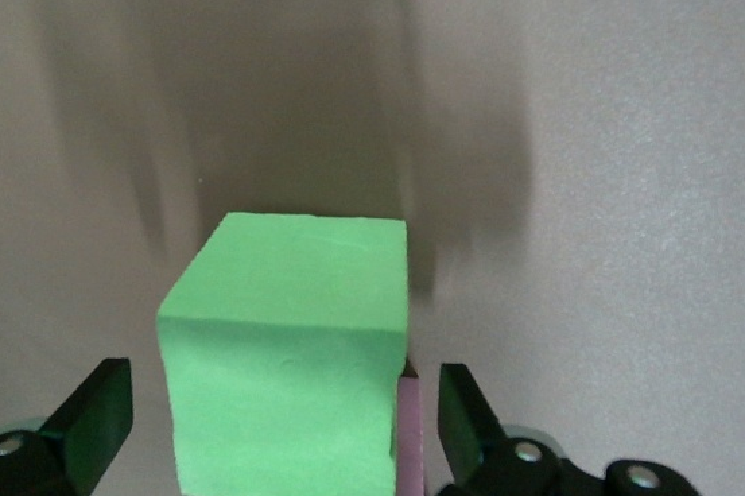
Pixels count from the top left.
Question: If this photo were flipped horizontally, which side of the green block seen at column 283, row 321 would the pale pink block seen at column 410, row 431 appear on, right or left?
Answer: Left

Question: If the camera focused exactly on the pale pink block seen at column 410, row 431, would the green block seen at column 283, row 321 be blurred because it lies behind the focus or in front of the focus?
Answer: In front of the focus

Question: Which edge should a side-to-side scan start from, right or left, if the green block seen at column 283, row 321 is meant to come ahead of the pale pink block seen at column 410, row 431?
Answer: Left

